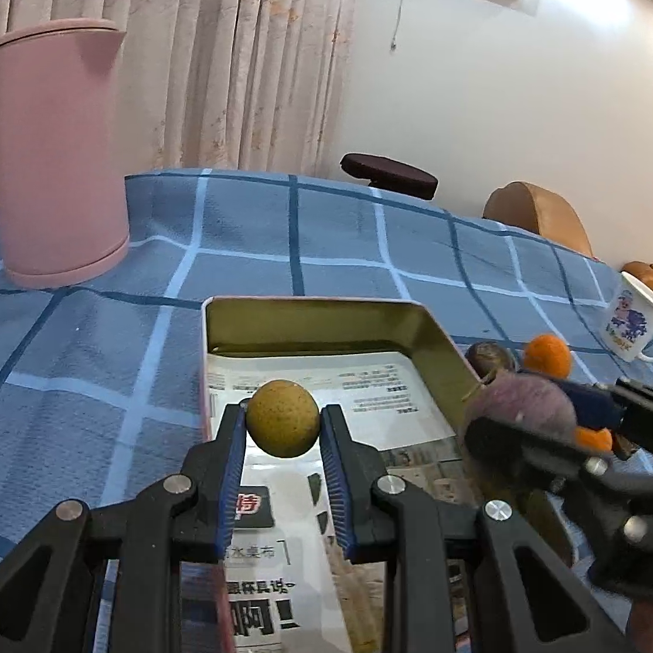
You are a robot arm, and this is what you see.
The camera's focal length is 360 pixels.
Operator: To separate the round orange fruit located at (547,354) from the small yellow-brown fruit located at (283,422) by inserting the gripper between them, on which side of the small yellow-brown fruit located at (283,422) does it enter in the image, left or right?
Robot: right
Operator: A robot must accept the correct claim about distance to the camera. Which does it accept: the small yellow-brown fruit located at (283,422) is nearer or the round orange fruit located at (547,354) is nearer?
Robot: the small yellow-brown fruit is nearer
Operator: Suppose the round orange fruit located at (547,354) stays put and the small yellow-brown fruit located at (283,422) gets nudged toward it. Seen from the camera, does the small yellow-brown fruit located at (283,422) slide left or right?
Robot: right
